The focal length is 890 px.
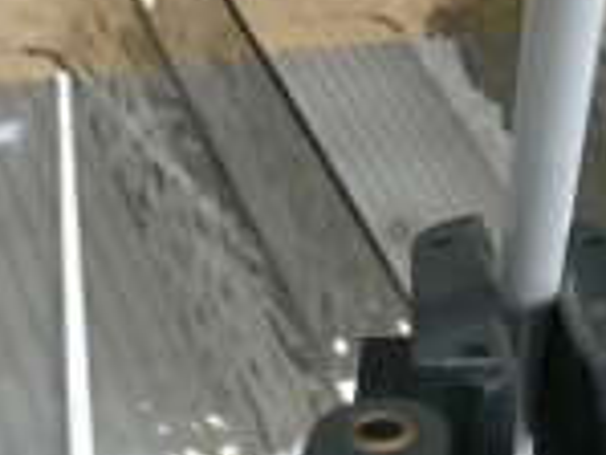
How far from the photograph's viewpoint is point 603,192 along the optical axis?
0.388m

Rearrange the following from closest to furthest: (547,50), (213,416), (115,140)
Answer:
(547,50), (213,416), (115,140)

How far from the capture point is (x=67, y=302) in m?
0.322

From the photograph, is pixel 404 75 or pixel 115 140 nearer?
pixel 115 140

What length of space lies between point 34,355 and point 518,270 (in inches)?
9.91

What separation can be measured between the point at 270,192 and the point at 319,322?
52mm

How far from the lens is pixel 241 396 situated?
1.013 feet

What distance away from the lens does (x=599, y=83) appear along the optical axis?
0.412 m

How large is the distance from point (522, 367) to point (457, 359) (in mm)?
15

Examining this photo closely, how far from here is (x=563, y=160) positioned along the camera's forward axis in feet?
0.258

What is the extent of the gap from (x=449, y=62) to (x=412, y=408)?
0.416 m

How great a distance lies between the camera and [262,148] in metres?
0.336

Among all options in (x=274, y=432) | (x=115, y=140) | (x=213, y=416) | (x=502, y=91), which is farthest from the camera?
(x=502, y=91)

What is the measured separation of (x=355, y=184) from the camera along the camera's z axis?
16.10 inches

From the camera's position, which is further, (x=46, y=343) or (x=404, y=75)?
(x=404, y=75)

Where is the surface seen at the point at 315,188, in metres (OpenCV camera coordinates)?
(0.005, -0.013, 0.312)

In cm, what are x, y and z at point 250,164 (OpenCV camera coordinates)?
(-1.9, -2.4, 34.7)

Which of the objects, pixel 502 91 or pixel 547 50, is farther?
pixel 502 91

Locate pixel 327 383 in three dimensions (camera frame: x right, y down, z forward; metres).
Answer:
(0.008, 0.046, 0.262)

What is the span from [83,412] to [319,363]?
0.087 metres

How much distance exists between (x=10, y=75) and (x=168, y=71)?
9.8 centimetres

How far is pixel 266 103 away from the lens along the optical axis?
0.327 metres

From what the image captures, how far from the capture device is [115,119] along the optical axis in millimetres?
353
